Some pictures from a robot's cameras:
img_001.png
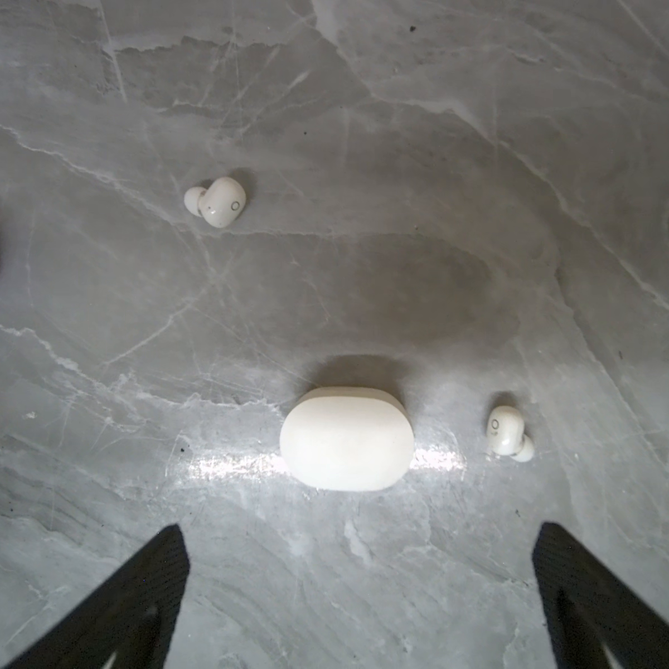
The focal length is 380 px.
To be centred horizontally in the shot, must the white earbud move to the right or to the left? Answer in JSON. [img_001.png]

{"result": "right"}

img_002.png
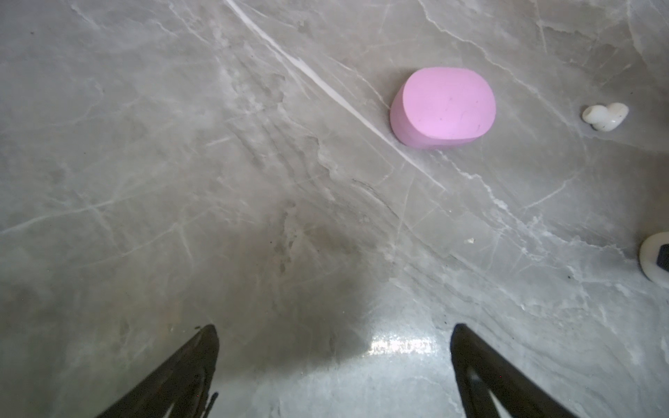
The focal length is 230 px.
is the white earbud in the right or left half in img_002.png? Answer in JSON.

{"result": "right"}

